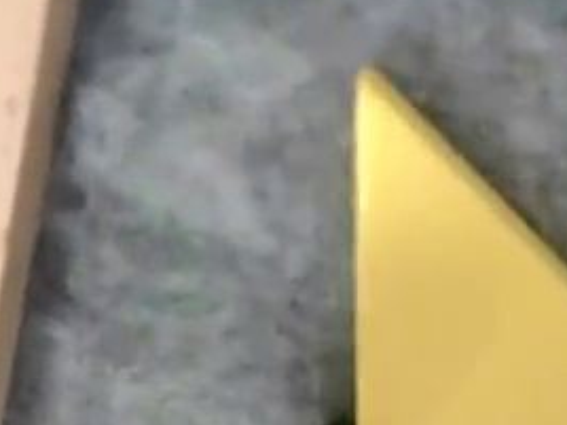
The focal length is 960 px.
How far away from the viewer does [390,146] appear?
0.321ft

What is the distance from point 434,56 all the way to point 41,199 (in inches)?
1.75

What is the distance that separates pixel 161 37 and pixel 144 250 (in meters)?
0.02

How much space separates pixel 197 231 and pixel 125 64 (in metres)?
0.02

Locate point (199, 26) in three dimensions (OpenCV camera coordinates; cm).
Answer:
(-0.8, -1.8, 9.8)

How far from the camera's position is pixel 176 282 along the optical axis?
110 millimetres

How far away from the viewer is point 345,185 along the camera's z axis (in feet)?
0.34

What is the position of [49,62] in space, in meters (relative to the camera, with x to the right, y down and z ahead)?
(-0.022, -0.014, 0.097)

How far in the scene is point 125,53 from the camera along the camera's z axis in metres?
0.10

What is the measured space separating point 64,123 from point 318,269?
1.19 inches

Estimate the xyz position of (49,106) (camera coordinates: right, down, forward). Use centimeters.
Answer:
(-2.3, -1.0, 10.1)

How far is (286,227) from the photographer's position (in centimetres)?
10.5

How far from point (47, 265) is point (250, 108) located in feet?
0.10

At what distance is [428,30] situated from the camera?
94 millimetres

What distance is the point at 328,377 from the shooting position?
0.367 ft

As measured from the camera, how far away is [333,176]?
0.10 m

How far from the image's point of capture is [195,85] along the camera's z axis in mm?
101

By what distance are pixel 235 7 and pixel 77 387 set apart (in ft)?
0.17
